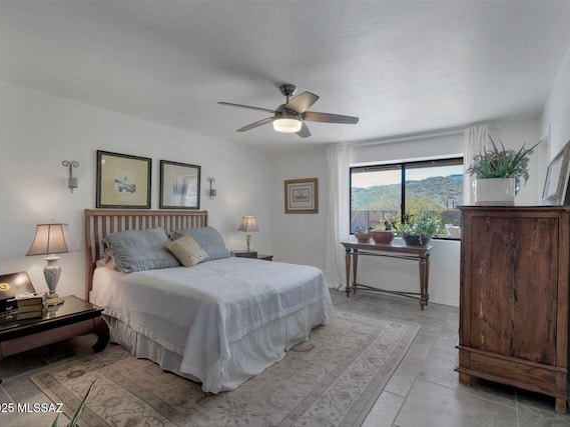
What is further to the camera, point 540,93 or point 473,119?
point 473,119

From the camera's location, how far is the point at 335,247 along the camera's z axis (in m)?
4.95

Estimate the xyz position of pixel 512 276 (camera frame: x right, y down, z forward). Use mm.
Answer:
(1552, 430, 2031)

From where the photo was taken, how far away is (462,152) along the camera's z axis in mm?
3943

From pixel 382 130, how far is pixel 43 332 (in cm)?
411

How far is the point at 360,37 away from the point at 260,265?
2318mm

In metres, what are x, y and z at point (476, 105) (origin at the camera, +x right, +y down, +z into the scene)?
(2.00, -1.13, 3.12)

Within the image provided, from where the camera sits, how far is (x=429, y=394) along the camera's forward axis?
209cm

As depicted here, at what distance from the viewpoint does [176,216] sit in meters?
4.20

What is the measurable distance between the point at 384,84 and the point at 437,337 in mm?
2492

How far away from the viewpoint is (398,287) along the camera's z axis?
177 inches

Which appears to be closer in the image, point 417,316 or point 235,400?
point 235,400

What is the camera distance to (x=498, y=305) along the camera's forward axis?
207 cm

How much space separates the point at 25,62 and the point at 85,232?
1.63m

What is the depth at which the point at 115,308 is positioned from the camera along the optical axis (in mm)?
2921

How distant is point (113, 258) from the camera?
311 cm

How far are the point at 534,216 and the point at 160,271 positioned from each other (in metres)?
3.07

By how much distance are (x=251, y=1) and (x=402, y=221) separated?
144 inches

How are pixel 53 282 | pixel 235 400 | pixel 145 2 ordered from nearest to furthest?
pixel 145 2, pixel 235 400, pixel 53 282

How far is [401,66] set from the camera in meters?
2.33

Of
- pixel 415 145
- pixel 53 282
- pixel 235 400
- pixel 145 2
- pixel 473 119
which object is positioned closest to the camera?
pixel 145 2

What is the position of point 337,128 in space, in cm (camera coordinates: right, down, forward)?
(69, -112, 402)

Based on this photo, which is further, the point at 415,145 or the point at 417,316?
the point at 415,145
